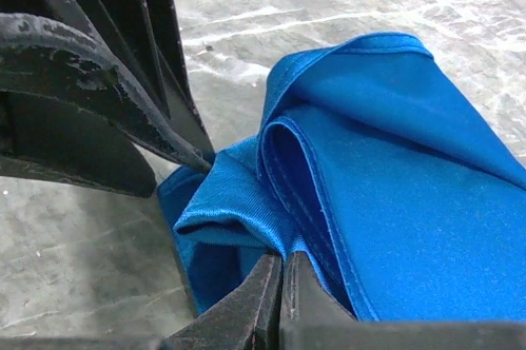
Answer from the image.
The approach depth from the fingertips to the blue napkin at 376,181 is about 4cm.
Compared with the fingertips, the blue napkin at 376,181 sits off to the side by 3cm to the right.
